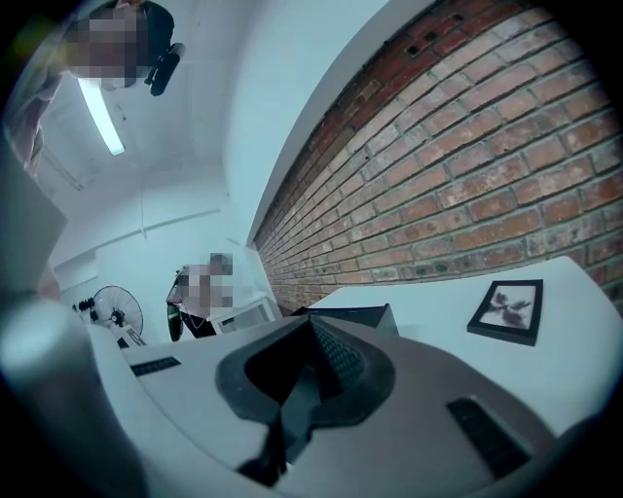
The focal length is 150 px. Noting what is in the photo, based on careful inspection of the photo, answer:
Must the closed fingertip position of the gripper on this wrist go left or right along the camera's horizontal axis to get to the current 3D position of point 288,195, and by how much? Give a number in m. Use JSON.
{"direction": "left", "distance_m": 0.150}

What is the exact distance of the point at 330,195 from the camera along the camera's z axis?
61.9 cm

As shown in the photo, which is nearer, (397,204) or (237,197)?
(397,204)

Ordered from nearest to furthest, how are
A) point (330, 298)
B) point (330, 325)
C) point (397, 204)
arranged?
point (330, 325)
point (397, 204)
point (330, 298)

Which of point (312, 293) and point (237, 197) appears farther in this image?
point (237, 197)

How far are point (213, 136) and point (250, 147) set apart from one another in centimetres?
169.0

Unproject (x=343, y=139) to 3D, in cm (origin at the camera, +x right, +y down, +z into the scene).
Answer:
(11.2, -40.1, 47.3)

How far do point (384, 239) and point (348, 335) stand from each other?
0.45m

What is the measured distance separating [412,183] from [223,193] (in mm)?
2605

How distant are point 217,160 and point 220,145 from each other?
0.36 meters

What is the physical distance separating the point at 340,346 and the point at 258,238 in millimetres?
1920

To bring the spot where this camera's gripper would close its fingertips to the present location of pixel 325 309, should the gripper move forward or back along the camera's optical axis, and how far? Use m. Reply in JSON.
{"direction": "forward", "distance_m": 0.217}

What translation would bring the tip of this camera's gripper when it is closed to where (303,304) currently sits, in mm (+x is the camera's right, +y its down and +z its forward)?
(-78, 450, 1115)

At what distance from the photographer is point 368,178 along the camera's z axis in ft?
1.48

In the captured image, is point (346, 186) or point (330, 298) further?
point (330, 298)

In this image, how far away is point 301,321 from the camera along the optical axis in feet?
0.32

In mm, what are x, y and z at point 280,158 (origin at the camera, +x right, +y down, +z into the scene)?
(-151, -419, 624)

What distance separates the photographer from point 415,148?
0.30 m

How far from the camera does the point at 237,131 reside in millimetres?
1073

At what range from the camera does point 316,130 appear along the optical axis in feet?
1.81

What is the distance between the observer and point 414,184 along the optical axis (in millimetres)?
341

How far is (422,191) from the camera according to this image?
0.33m

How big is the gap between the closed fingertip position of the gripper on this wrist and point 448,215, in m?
0.42

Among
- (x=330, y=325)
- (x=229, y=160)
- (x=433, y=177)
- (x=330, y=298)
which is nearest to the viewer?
(x=330, y=325)

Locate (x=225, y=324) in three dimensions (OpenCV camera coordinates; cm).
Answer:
(-86.2, 76.4, 122.6)

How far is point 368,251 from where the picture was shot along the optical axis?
21.18 inches

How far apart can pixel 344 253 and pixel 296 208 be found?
1.393 feet
